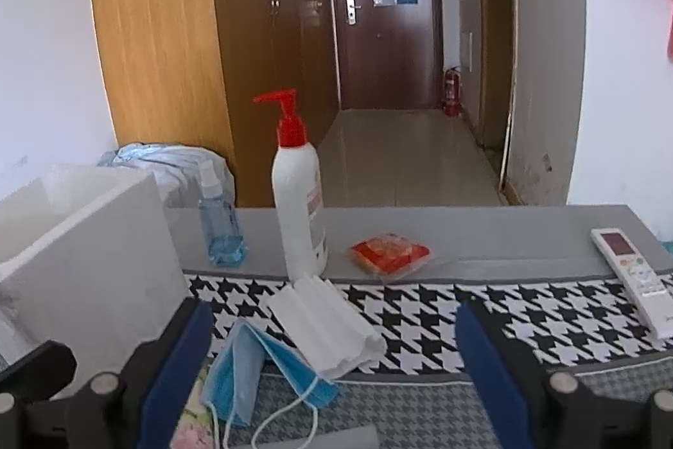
Suppose a lens blur is added that grows stronger with distance from the camera. Which of the grey tube or the white pump bottle seen at (298, 199) would be less blurred?
(a) the white pump bottle
(b) the grey tube
b
Viewing this photo the right way up, on which side of the white remote control does the blue face mask appear: left or right?
(a) right
(b) left
b
Would a right-to-left scan of this photo reach the small blue spray bottle seen at (220, 225) before the white remote control?
(a) no
(b) yes
a
Would a camera move just long enough to touch the orange packet seen at (388, 255) be too short to touch the grey tube?
(a) yes
(b) no
b
To find the blue face mask in the image after spotting the orange packet seen at (388, 255), should I look right or left?
(a) left
(b) right
a
